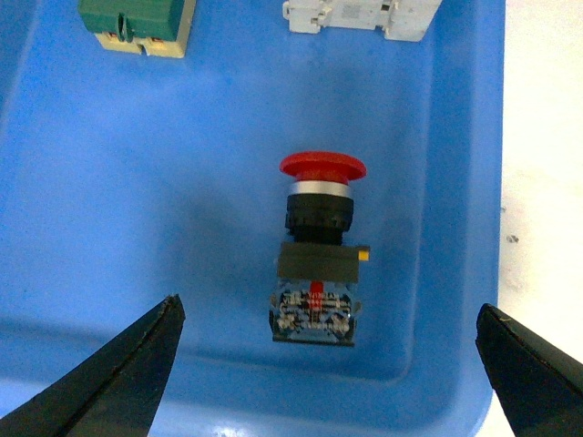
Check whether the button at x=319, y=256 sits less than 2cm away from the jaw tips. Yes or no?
no

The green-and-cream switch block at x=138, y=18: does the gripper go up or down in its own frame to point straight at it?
Move the gripper up.

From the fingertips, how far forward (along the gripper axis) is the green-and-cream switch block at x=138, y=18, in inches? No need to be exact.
5in or so.

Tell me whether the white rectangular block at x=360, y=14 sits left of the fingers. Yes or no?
no

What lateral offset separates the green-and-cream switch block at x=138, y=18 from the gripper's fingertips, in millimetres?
80mm to the left.

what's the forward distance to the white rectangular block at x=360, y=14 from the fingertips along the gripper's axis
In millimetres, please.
Looks like 142mm.

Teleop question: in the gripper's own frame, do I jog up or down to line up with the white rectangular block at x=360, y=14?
It's up.

